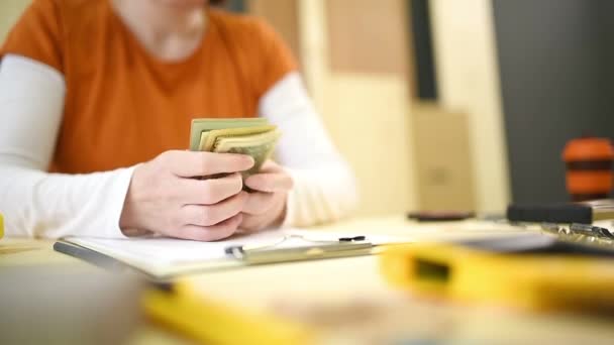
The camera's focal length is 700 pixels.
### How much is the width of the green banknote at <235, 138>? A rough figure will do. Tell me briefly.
Something like 6 cm.

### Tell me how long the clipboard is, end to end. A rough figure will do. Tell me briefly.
Around 25 cm long.

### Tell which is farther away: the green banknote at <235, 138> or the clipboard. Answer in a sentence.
The green banknote is further.

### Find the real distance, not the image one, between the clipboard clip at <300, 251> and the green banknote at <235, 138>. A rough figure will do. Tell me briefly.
roughly 14 cm

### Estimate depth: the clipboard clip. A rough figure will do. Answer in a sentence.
I'd estimate 56 cm.

